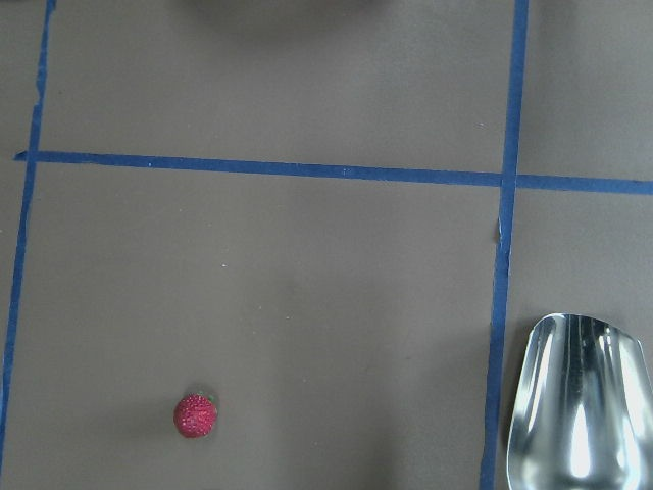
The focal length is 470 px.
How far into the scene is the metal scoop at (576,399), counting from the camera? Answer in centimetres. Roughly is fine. The metal scoop at (576,399) sits about 32 centimetres away.
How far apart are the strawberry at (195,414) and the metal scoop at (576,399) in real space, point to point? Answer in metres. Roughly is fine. Somewhere around 0.27 metres.
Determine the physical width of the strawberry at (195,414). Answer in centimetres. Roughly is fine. About 3 centimetres across.
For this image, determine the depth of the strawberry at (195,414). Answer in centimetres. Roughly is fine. Looks like 35 centimetres.
